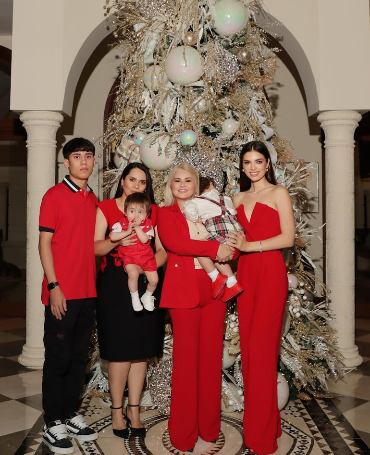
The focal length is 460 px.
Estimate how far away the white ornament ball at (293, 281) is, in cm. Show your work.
Edge pixels: (291, 273), (293, 289)
Real size ≈ 12.0 cm
Size in the image = √((293 - 291)² + (289 - 273)²) = 16 px
Depth = focal length × real size / size in the image = 460 × 12.0 / 16 = 345.0 cm
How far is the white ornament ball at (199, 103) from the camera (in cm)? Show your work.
Edge pixels: (200, 96), (200, 112)
Real size ≈ 12.3 cm
Size in the image = 112 - 96 = 16 px
Depth = focal length × real size / size in the image = 460 × 12.3 / 16 = 353.6 cm
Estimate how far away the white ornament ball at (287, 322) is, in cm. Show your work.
Edge pixels: (287, 303), (282, 337)
Real size ≈ 25.8 cm
Size in the image = √((287 - 282)² + (337 - 303)²) = 34 px
Depth = focal length × real size / size in the image = 460 × 25.8 / 34 = 349.1 cm
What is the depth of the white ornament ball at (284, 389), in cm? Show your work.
Edge pixels: (280, 372), (280, 410)
Real size ≈ 28.2 cm
Size in the image = 410 - 372 = 38 px
Depth = focal length × real size / size in the image = 460 × 28.2 / 38 = 341.4 cm
